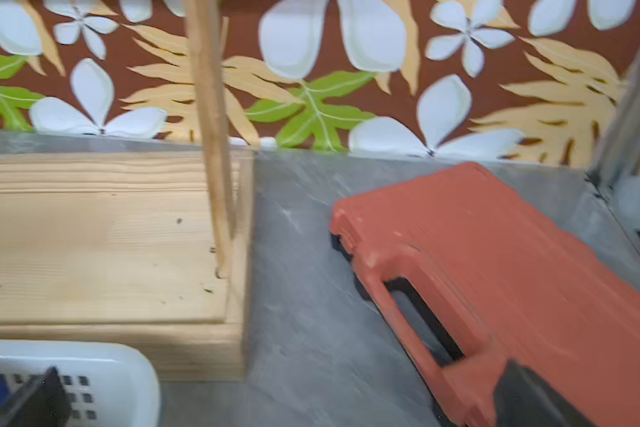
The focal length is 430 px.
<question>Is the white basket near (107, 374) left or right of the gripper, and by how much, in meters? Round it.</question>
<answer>Left 0.10 meters</answer>
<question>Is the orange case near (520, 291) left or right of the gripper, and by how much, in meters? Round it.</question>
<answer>Right 0.20 meters</answer>
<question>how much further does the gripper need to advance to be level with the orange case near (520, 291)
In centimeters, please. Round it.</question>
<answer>21 centimeters</answer>
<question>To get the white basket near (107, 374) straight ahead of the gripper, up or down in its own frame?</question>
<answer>Down</answer>
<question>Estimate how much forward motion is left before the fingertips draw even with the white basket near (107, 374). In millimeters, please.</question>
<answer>116 millimeters</answer>
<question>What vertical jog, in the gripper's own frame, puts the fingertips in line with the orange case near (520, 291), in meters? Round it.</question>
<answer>Down 0.16 meters</answer>
